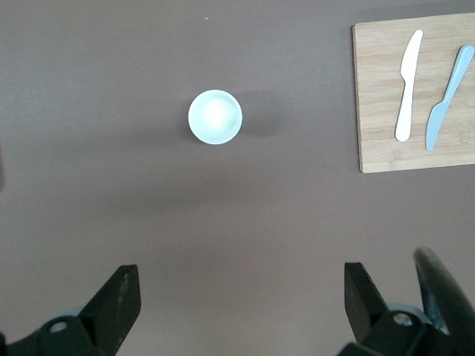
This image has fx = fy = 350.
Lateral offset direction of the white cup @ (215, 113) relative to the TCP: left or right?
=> left
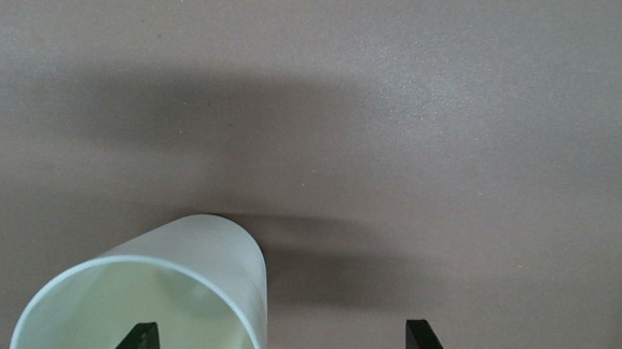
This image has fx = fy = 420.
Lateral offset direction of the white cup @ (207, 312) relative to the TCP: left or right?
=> left
